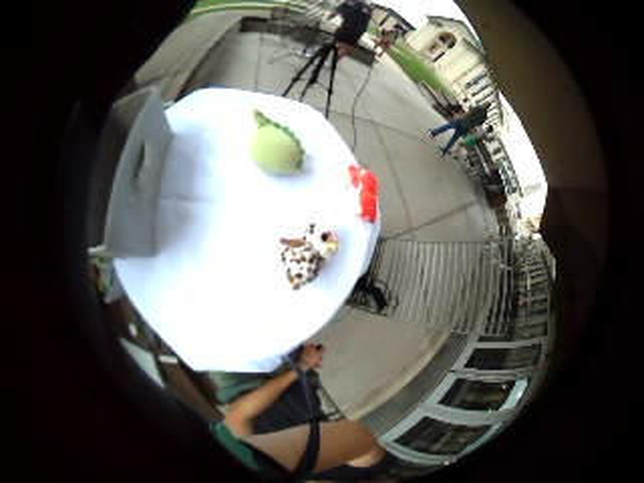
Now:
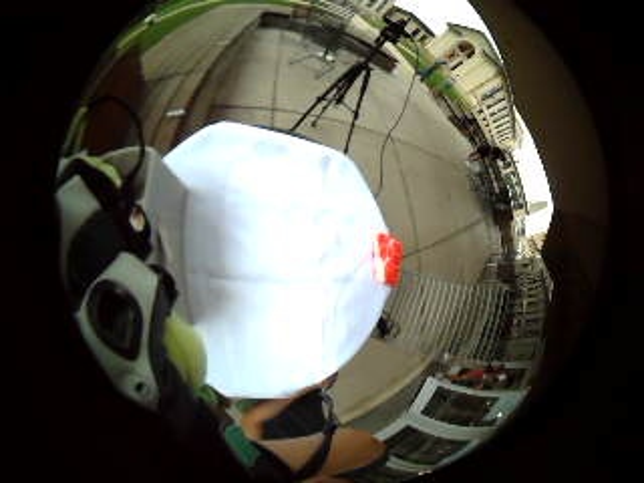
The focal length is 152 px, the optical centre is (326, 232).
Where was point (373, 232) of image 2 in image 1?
[343, 169]
